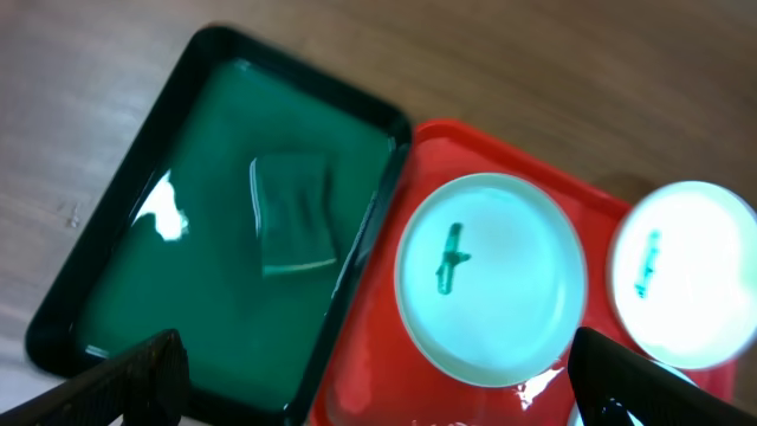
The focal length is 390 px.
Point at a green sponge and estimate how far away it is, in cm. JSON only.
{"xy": [288, 175], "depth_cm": 32.1}
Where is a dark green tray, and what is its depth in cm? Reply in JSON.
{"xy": [248, 105], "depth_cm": 32.2}
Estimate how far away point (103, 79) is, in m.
0.300
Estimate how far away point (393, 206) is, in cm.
34.2
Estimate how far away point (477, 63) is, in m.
0.387
